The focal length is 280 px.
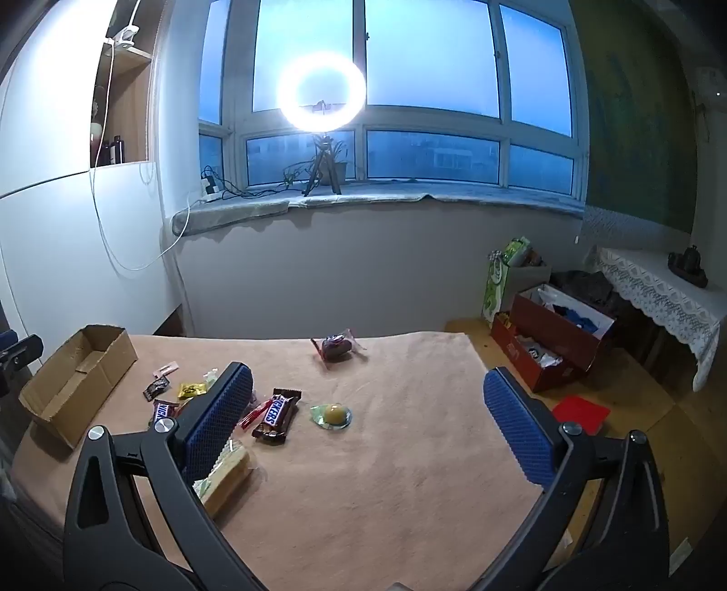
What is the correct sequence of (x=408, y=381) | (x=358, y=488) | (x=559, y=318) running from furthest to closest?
(x=559, y=318)
(x=408, y=381)
(x=358, y=488)

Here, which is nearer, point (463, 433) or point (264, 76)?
point (463, 433)

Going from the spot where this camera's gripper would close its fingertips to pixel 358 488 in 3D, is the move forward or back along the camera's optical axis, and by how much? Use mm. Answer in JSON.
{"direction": "forward", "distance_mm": 99}

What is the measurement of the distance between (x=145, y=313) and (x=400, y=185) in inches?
45.63

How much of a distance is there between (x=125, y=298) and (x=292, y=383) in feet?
1.978

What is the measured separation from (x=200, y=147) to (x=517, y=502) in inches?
62.53

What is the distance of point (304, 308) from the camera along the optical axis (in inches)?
35.79

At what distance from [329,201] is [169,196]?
577 millimetres

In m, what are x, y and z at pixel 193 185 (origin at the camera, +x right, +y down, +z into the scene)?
(-0.692, -0.413, 0.920)

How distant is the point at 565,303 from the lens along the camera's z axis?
0.719 meters

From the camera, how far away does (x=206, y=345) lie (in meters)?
0.444

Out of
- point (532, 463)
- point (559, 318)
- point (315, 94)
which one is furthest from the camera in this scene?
point (315, 94)

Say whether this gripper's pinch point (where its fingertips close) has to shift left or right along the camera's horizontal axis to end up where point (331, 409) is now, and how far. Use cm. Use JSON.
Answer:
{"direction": "left", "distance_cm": 4.2}

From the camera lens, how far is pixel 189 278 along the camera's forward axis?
83.9cm

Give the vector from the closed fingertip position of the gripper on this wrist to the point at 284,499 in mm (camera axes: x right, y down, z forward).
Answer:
(-82, 173, 82)

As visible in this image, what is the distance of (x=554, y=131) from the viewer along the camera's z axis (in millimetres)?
1364

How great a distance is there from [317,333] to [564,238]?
0.991 meters

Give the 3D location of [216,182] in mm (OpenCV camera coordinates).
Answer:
(-668, -469, 1064)

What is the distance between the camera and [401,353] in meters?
0.437

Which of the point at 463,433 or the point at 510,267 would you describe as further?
the point at 510,267

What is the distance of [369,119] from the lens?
1.340m

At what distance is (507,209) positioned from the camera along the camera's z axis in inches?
32.20

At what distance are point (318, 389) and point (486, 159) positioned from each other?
1644 millimetres

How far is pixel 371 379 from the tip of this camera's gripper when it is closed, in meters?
0.272

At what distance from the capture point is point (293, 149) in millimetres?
1377

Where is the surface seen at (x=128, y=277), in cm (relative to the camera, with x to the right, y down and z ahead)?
(-67.0, -2.9, 58.1)

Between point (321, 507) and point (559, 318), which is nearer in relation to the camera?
point (321, 507)
